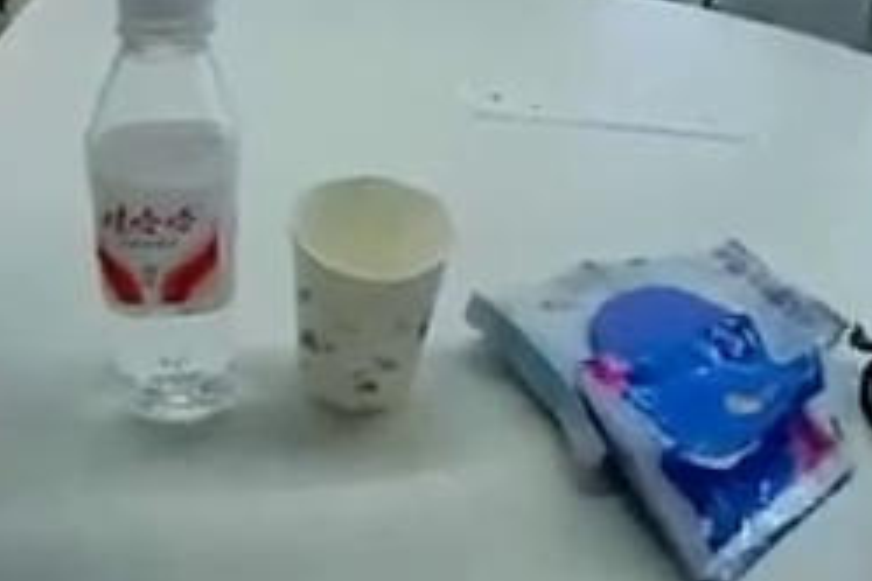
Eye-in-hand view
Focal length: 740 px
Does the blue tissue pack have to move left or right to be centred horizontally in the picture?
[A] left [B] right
[A] left
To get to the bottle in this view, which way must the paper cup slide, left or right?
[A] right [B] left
[B] left
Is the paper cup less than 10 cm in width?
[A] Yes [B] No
[A] Yes
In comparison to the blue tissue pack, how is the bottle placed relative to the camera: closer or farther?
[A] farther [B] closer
[B] closer
